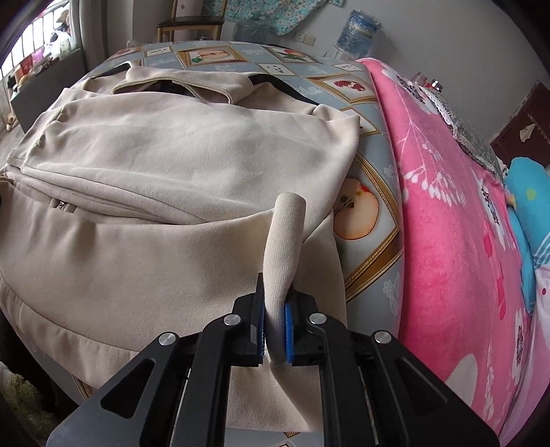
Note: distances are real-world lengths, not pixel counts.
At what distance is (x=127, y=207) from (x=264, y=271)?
0.369ft

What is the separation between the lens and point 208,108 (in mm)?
198

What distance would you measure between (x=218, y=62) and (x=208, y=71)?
0.05 m

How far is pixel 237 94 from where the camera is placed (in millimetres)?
214

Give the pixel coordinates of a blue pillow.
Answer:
(529,192)

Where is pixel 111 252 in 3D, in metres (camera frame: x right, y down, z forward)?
(-0.115, 0.017, 0.120)

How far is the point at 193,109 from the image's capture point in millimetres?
195

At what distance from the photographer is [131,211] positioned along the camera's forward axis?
0.429 ft

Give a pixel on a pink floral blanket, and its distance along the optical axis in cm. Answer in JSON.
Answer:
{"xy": [446, 206], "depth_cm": 21.4}

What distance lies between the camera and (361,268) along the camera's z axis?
0.16 m

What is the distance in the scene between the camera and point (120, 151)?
6.11 inches

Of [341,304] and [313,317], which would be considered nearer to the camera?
[313,317]

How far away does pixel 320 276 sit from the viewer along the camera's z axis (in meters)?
0.14

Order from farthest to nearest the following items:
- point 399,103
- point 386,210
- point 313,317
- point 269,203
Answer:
1. point 399,103
2. point 386,210
3. point 269,203
4. point 313,317

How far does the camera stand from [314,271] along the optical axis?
0.14 m

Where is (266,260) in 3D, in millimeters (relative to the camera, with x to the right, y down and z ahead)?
(-3, 16, 104)

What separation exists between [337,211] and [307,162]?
5.1cm

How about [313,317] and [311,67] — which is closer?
[313,317]

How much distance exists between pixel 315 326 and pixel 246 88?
0.874 ft

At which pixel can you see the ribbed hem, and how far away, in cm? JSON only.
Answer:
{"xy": [285, 233], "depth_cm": 10.7}
